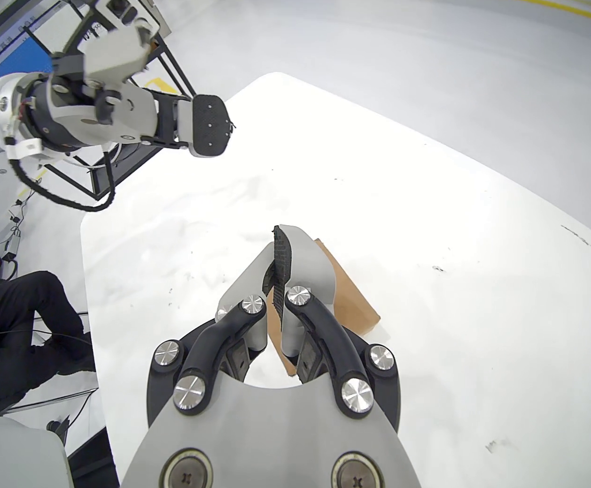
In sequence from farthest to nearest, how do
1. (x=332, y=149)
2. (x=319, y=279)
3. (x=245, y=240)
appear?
(x=332, y=149)
(x=245, y=240)
(x=319, y=279)

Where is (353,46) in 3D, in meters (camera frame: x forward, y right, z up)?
(1.631, 0.439, 1.489)

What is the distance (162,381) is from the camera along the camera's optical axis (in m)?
0.064

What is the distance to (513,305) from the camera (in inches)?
8.45

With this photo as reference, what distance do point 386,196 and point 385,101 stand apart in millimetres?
1326

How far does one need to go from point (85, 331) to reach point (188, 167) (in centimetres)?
97.1

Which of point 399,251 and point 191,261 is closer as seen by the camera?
point 399,251

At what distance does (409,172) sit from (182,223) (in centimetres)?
36.7

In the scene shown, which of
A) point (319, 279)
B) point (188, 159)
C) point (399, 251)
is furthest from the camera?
point (188, 159)

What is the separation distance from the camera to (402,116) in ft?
4.013

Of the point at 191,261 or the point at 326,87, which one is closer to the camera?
the point at 191,261

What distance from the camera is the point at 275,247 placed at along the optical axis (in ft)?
0.381

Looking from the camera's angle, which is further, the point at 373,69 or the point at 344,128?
the point at 373,69

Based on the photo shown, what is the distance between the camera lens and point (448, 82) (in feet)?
4.024

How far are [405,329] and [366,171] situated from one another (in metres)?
0.213

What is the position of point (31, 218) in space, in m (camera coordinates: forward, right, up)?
(1.736, -2.326, 0.216)

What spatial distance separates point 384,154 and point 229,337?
34.1 centimetres

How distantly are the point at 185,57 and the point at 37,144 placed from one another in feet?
10.838

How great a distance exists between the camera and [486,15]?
1392mm

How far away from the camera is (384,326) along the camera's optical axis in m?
0.237

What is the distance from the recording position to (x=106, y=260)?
15.72 inches

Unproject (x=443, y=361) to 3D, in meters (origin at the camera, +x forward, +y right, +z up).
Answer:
(0.211, 0.137, -0.110)

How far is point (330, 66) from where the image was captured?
1.593 m
